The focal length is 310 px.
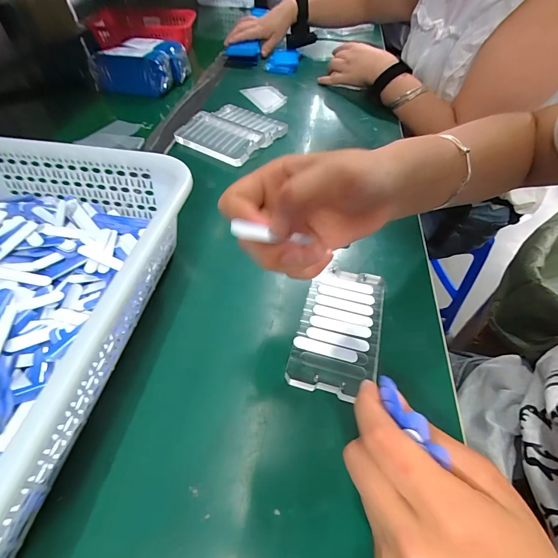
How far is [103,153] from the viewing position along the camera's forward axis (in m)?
0.297

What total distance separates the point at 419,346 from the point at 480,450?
119mm

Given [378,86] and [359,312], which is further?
[378,86]

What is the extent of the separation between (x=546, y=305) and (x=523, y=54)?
353 mm

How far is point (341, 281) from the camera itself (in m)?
0.300

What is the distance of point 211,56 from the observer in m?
1.083

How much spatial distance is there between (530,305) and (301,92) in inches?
20.93

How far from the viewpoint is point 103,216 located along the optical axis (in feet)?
1.043

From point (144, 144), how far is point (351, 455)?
0.478 meters

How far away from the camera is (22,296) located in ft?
0.828

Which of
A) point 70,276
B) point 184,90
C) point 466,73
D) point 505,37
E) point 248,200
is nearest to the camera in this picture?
point 248,200

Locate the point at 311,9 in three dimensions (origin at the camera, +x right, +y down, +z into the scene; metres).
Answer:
(0.070, -0.589, 0.685)

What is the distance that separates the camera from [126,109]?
582mm

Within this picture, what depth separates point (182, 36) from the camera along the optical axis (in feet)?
2.220

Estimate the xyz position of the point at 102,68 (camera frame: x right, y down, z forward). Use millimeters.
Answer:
(-310, -370, 551)

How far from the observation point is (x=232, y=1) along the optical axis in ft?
3.157

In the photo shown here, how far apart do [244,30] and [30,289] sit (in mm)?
712

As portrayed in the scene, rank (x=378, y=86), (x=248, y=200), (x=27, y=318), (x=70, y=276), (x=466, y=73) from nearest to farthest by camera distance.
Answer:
(x=248, y=200) < (x=27, y=318) < (x=70, y=276) < (x=466, y=73) < (x=378, y=86)

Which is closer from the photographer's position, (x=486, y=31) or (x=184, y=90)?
(x=486, y=31)

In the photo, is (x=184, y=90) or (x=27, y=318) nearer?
(x=27, y=318)

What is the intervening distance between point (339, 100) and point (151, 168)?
44.0 centimetres

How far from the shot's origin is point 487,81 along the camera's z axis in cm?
45.3

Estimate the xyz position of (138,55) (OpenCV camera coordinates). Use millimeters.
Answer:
(-243, -385, 541)
